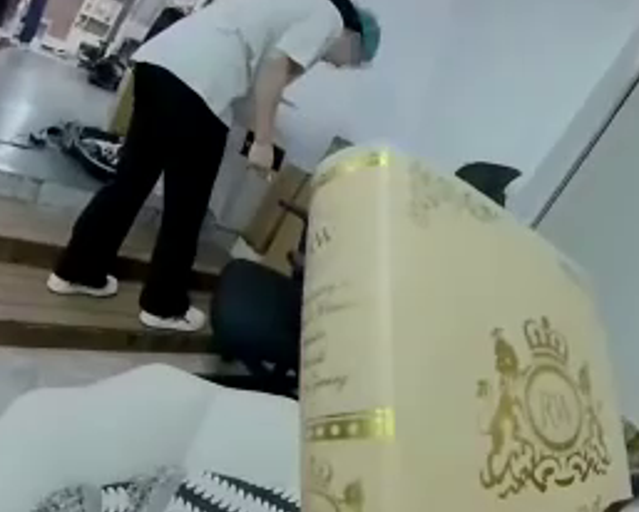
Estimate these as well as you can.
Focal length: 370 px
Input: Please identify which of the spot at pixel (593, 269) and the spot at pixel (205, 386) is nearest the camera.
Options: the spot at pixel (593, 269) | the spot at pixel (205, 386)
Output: the spot at pixel (205, 386)
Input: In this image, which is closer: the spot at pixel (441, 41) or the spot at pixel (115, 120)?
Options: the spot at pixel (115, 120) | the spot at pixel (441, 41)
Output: the spot at pixel (441, 41)
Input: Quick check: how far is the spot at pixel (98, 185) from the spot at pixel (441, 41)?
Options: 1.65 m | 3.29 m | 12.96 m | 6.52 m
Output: 1.65 m
